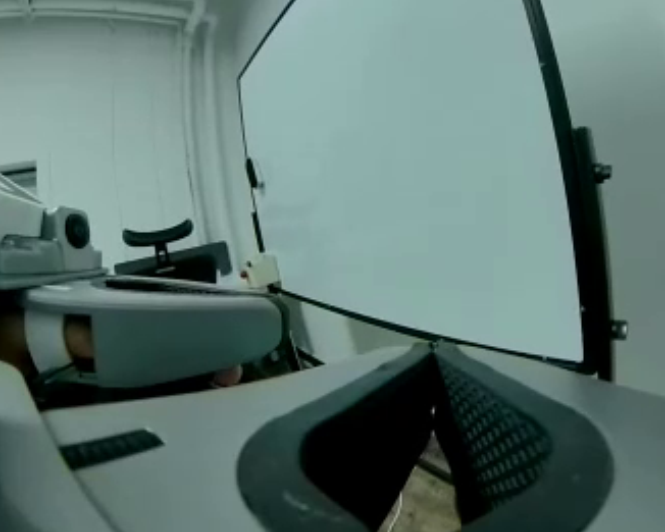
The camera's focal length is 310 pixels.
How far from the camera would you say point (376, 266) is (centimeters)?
67 centimeters

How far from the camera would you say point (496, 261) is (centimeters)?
41 centimeters

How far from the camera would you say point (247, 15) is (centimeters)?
199 centimeters

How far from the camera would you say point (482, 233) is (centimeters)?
41 centimeters

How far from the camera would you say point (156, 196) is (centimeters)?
232 centimeters

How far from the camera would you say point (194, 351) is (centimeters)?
12 centimeters

